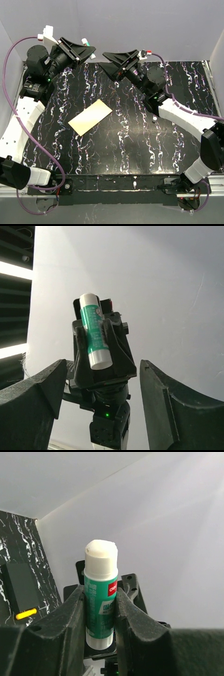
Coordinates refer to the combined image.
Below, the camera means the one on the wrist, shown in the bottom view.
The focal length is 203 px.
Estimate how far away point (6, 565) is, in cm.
63.8
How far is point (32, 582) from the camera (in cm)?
71.9
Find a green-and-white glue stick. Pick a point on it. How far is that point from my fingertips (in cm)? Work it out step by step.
Where the fingertips would meet: at (99, 590), depth ≈ 14.9 cm
Green-and-white glue stick: at (101, 573), depth ≈ 10.7 cm
Ahead = object depth - fingertip depth = 10.7 - 14.9 = -4.2 cm
Right of the fingertips ≈ 0.1 cm
Down from the fingertips ≈ -1.4 cm
Distance = √(ahead² + right² + down²) = √((-4.2)² + 0.1² + (-1.4)²) = 4.4 cm
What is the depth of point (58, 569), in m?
0.924
